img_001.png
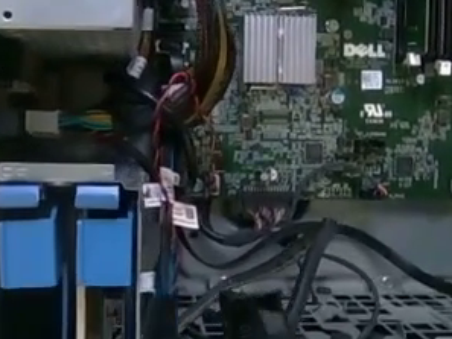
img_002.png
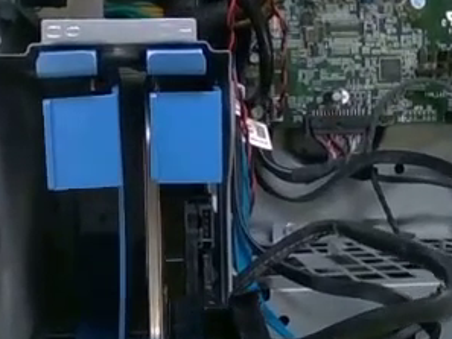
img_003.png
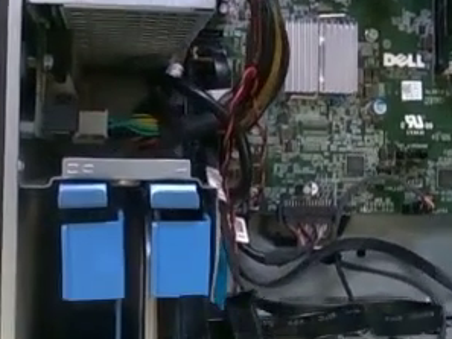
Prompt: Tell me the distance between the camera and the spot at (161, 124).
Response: 28.7 cm

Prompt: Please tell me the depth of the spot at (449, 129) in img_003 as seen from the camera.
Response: 38.3 cm

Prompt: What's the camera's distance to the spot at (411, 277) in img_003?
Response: 39.0 cm

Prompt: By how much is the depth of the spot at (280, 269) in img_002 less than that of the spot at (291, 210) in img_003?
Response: 10.5 cm

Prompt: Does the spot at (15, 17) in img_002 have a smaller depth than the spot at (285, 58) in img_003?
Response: yep

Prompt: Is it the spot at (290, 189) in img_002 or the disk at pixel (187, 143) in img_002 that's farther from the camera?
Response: the spot at (290, 189) in img_002

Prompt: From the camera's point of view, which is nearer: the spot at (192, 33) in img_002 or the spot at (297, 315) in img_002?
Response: the spot at (192, 33) in img_002

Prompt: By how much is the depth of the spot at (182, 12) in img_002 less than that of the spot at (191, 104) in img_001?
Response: 5.9 cm

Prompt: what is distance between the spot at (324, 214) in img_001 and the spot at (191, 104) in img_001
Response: 13.6 cm

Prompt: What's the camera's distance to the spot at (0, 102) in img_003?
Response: 18.4 cm

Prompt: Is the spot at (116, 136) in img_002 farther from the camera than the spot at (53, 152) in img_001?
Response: nope

